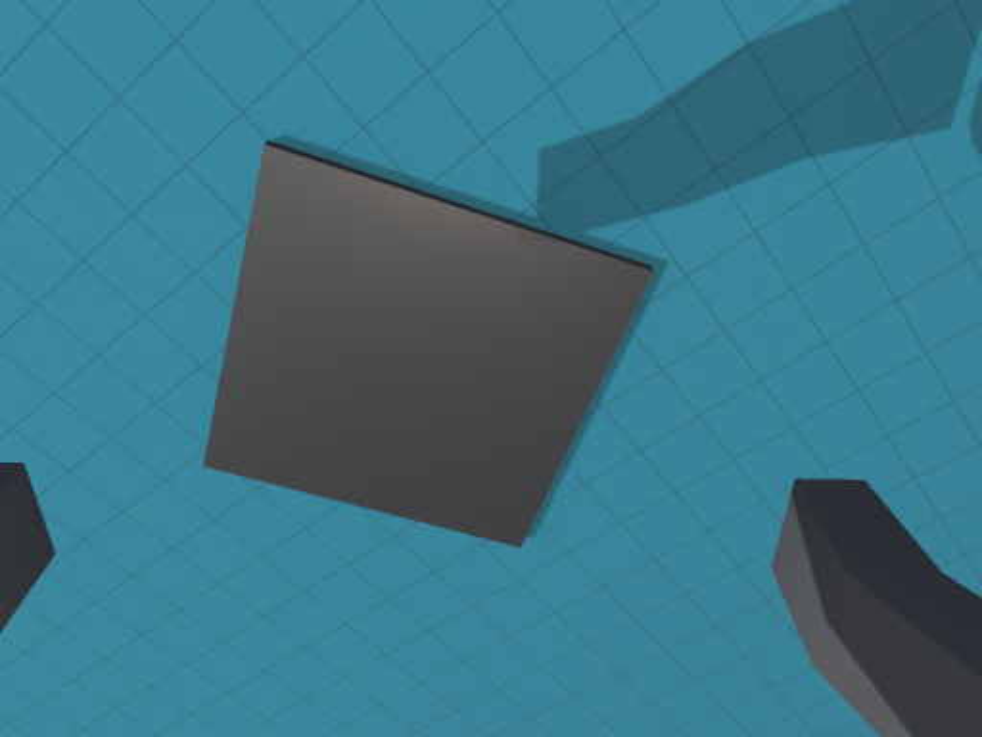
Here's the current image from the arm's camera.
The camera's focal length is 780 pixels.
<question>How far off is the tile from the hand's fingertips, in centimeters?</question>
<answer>Around 6.8cm.</answer>
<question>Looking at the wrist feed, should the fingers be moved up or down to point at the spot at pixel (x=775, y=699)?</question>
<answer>Down.</answer>
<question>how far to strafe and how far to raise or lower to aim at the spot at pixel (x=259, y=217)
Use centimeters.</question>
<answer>Left 3.6cm / up 1.9cm.</answer>
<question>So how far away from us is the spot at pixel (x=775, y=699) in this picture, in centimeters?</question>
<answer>Around 23.5cm.</answer>
